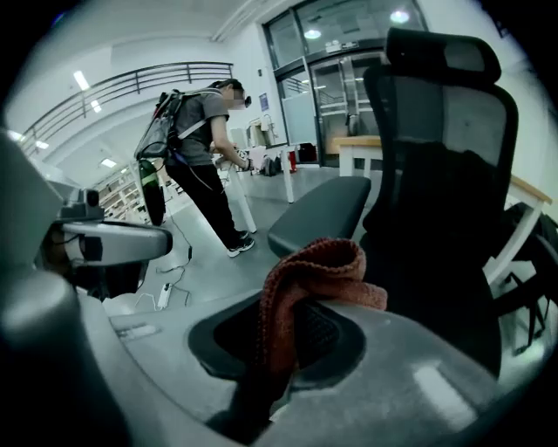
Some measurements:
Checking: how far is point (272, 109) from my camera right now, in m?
2.605m

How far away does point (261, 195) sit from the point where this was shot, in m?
2.169m

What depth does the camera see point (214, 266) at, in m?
1.060m

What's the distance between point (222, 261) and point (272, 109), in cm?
350.2cm

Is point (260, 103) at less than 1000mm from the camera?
no

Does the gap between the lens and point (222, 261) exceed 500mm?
yes

